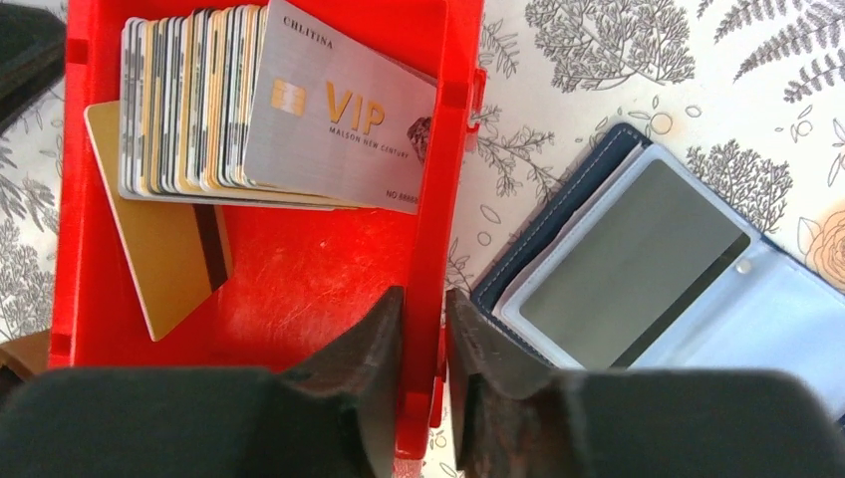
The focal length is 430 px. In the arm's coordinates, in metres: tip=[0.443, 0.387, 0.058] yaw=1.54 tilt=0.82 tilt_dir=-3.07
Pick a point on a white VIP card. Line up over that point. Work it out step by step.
White VIP card: pixel (344, 105)
Going straight down, the gripper lands at: (424, 296)
Offset right in the image ≈ -0.026 m
Offset up in the image ≈ 0.065 m
Image right, in the arm's axes = (cos(yaw), sin(yaw)) = (cos(1.54), sin(1.54)) = (0.031, 1.000)
Image up, in the arm's axes = (-sin(yaw), cos(yaw)) = (-1.000, 0.031)
Move = offset right × image right + offset up × image up = -0.026 × (0.031, 1.000) + 0.065 × (-1.000, 0.031) = (-0.066, -0.024) m
Target = tip + move = (0.443, 0.387) + (-0.066, -0.024) = (0.377, 0.363) m
Length of the move = √((-0.066)² + (-0.024)²) = 0.070 m
Already lined up (within 0.02 m)? 0.070 ≥ 0.02, so no
